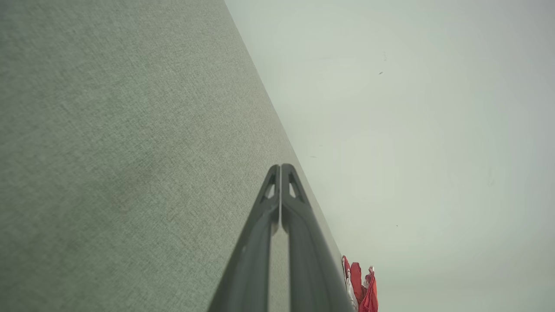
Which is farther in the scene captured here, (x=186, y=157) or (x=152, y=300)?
(x=186, y=157)

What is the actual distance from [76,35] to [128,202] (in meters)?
0.13

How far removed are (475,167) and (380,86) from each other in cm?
35.8

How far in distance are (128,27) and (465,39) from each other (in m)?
0.63

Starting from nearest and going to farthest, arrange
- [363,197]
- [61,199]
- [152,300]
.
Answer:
1. [61,199]
2. [152,300]
3. [363,197]

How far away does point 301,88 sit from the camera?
590mm

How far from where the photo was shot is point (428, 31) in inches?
19.35

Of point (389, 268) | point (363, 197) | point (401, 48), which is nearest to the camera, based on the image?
point (401, 48)

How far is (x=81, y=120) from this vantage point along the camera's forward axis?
0.13 m

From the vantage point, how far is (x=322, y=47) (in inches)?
21.00

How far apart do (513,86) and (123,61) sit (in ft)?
2.41

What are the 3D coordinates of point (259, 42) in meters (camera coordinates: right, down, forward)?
(-0.047, -0.315, 0.542)

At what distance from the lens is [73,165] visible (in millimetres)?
124

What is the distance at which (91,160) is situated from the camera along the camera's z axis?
0.13 meters

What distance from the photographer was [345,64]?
21.58 inches

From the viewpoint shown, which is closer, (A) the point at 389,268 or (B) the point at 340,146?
(B) the point at 340,146

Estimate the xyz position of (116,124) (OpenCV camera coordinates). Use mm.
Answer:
(-120, -30, 154)

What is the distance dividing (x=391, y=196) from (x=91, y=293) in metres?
0.79

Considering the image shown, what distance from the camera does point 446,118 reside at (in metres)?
0.55

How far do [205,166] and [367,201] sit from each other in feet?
2.20

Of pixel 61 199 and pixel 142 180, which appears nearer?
pixel 61 199

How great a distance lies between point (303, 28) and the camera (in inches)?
20.37

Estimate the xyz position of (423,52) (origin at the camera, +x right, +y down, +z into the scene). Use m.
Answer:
(0.364, -0.279, 0.515)
